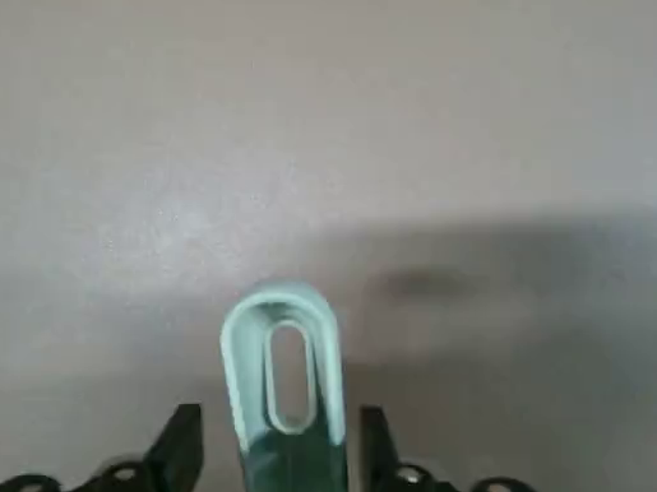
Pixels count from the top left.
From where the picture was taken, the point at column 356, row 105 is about 22.3 cm away.
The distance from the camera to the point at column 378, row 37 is 22.3 cm.
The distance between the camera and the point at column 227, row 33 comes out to 22.7 cm.
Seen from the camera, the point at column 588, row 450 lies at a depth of 21.4 cm.
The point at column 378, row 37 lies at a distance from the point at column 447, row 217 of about 8.5 cm.
